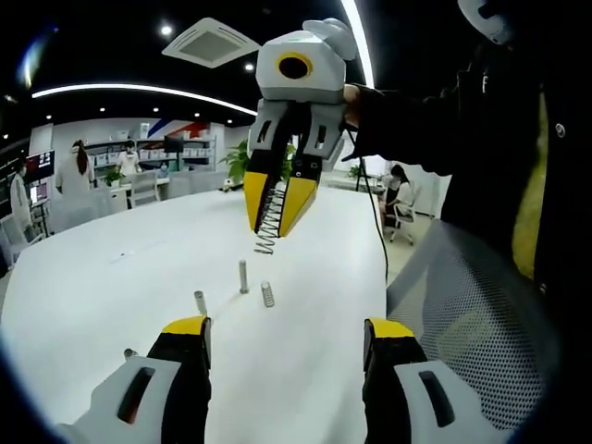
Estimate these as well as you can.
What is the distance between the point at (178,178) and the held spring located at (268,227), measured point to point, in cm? 248.9 centimeters.
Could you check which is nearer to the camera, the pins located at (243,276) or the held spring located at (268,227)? The held spring.
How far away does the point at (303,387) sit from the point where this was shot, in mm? 157 millimeters.
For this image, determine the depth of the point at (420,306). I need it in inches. 8.8 inches.
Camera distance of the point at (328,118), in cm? 15.4 centimeters.
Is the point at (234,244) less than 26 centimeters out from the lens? Nope.
